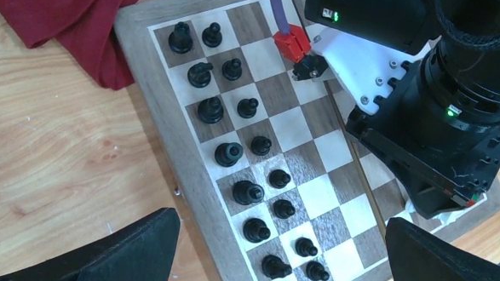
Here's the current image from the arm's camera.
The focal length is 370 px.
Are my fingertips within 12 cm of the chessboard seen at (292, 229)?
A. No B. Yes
A.
